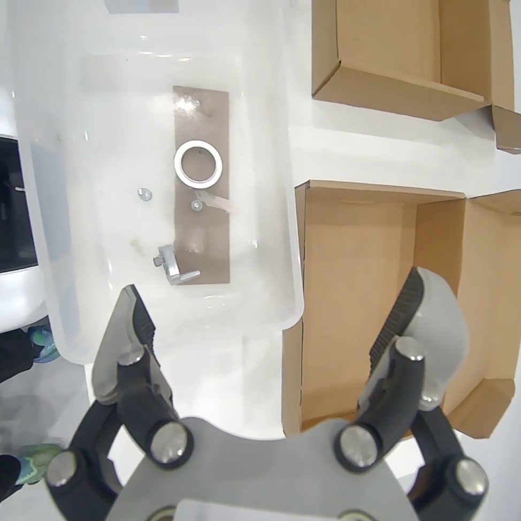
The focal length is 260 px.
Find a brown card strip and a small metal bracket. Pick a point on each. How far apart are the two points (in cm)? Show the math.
Brown card strip: pixel (201, 112), depth ≈ 27.5 cm
Small metal bracket: pixel (165, 259), depth ≈ 27.9 cm
Offset in the image plane ≈ 16.5 cm
Depth offset = 27.9 - 27.5 = 0.4 cm
Straight-line distance = √(offset in the image plane² + depth offset²) = √(16.5² + 0.4²) = 16.5 cm
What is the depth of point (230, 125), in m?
0.286
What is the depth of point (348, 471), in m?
0.054
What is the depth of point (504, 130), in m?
0.372
